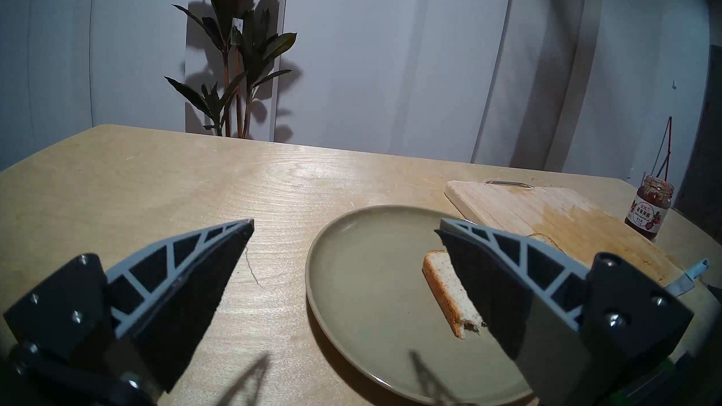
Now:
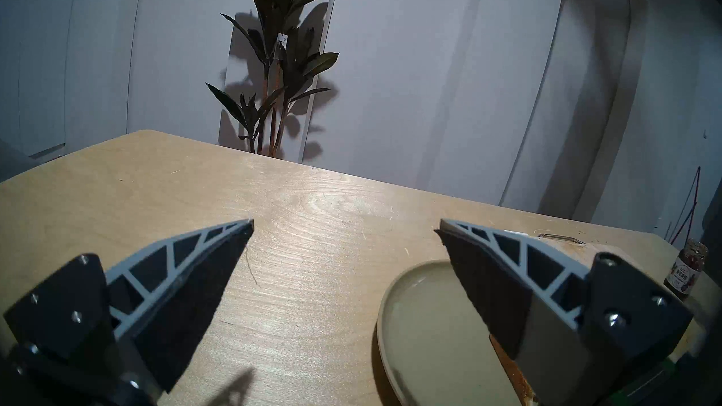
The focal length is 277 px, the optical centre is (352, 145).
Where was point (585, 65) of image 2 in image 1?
[544, 25]
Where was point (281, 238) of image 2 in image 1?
[231, 205]
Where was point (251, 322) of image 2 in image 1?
hidden
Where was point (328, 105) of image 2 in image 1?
[292, 87]
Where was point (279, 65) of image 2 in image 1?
[238, 50]
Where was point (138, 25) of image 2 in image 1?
[93, 27]
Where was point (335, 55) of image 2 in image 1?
[293, 35]
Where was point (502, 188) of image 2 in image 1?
[472, 147]
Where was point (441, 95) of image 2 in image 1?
[404, 66]
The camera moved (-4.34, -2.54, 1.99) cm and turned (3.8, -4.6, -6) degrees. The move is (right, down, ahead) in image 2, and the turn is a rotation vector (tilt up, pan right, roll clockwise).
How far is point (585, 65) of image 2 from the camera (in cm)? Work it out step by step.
Match in image 1: (544, 25)
Lens distortion: too large to triangulate
Estimated depth: about 168.2 cm
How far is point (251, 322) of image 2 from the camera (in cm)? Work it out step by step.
Match in image 1: hidden, so can't triangulate
Estimated depth: about 18.0 cm
